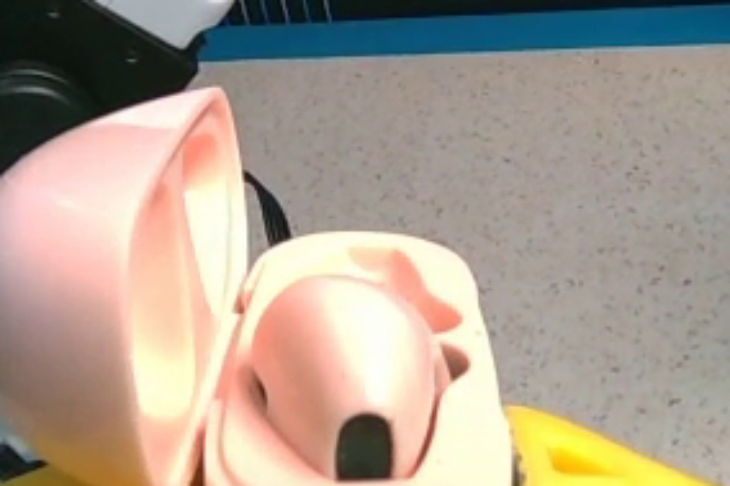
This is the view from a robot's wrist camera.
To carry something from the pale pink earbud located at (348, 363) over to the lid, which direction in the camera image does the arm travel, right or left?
left
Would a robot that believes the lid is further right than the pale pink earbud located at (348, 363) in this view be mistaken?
yes
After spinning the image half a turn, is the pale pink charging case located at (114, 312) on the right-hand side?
yes
